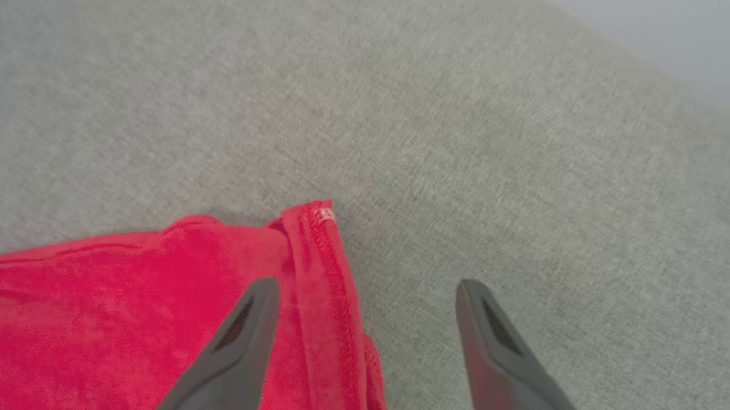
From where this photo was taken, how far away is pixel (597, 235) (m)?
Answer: 0.20 m
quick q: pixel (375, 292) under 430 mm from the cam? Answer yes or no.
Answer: yes
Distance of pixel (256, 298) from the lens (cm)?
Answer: 10 cm
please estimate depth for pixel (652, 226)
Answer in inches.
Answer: 8 in
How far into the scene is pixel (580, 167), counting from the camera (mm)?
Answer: 209 mm
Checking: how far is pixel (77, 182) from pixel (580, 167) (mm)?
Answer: 220 mm
